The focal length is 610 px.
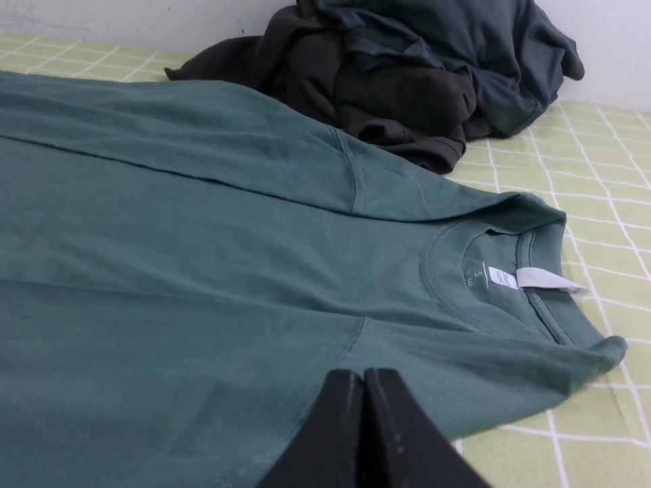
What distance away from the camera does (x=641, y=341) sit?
371 millimetres

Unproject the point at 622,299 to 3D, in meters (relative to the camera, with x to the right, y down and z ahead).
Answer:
(0.199, 0.038, 0.408)

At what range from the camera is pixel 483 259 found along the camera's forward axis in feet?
1.418

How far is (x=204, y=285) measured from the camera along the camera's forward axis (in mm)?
377

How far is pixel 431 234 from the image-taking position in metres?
0.454

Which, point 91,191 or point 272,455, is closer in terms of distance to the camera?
point 272,455

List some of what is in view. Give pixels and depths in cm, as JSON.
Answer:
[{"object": "white label", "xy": [550, 280], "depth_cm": 40.9}, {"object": "neckline", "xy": [451, 278], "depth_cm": 40.9}]

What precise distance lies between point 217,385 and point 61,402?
71 mm

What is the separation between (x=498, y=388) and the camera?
1.069ft

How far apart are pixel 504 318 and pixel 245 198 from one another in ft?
0.701

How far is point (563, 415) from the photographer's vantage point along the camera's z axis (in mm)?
315

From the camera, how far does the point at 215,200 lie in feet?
1.535

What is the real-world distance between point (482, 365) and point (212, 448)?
0.152 metres

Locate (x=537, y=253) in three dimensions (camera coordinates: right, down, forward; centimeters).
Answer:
(15.4, 0.7, 44.3)

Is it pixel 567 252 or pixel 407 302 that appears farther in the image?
pixel 567 252

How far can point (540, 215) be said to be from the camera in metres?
0.461

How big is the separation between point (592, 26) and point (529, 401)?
0.521 meters

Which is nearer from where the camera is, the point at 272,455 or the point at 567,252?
the point at 272,455
